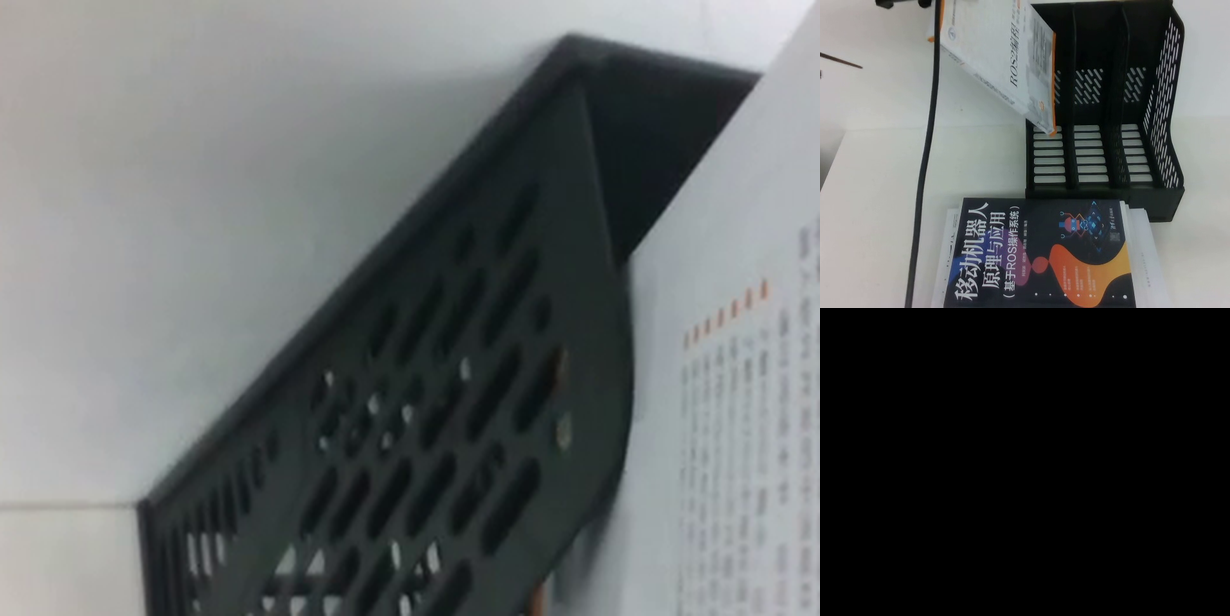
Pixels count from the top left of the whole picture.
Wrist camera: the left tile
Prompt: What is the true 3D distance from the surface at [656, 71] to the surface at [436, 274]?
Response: 7.1 centimetres.

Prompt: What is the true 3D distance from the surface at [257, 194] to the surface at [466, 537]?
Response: 9.9 centimetres.

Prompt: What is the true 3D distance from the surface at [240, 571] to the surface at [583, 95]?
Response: 19.9 centimetres.

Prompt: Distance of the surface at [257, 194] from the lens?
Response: 34.1 centimetres.

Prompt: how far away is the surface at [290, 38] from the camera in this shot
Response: 28.8 centimetres.

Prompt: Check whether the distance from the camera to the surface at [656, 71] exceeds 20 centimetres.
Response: Yep.

